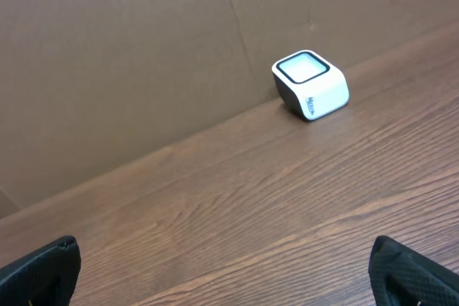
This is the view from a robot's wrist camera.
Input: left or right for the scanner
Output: right
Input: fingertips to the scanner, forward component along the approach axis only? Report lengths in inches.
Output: 15.8
